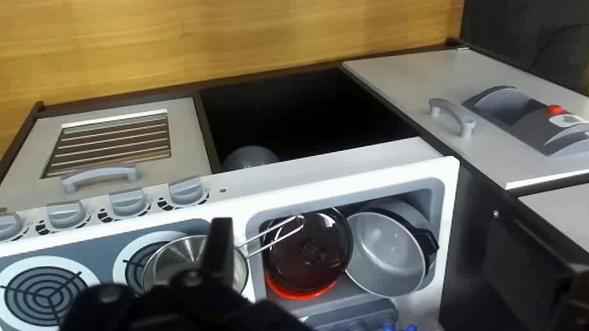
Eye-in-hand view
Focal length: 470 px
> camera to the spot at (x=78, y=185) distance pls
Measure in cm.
approximately 61.1 centimetres
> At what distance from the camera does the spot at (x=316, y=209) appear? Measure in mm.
approximately 554 millimetres
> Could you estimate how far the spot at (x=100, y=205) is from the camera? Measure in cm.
approximately 56.4 centimetres
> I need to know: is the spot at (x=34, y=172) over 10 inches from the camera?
yes
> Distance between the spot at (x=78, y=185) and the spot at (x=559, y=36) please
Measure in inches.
approximately 58.7 inches
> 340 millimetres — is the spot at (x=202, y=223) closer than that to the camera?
no
